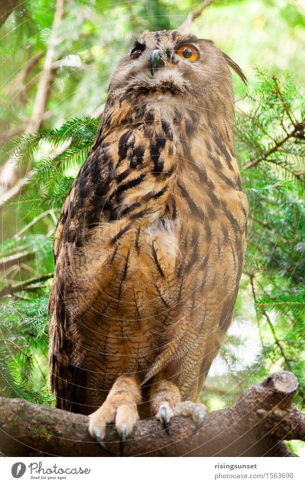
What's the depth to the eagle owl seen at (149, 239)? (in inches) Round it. 35 inches
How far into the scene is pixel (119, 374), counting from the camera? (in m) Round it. 0.97 meters
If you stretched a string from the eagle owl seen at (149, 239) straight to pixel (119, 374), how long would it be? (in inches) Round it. 8 inches
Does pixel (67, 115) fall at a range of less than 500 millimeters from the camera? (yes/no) no
